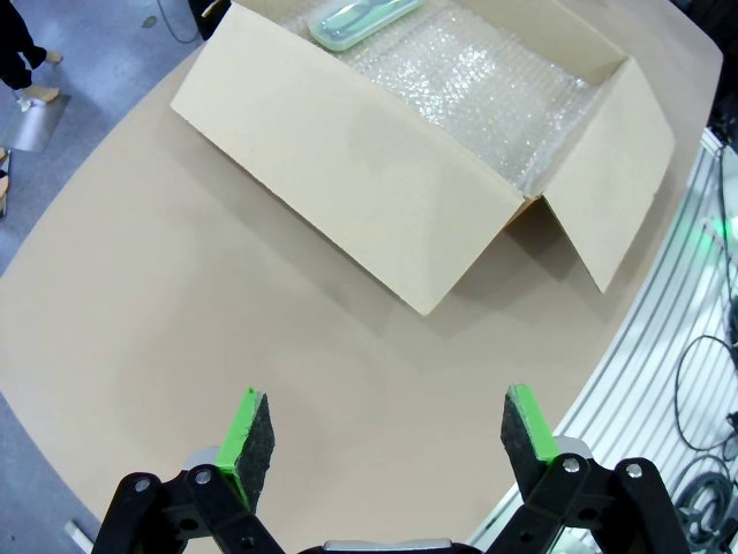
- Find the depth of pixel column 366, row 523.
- I'd estimate 352 millimeters.
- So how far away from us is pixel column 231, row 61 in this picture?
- Somewhere near 354 millimeters.
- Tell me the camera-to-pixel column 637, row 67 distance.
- I'd estimate 347 millimeters.
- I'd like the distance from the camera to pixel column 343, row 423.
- 369 millimeters from the camera.
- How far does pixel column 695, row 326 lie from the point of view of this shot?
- Pixel column 695, row 326 sits about 558 millimeters away.
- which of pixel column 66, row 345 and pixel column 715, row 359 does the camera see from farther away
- Pixel column 715, row 359 is the more distant one.
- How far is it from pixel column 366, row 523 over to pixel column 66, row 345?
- Around 361 millimeters.
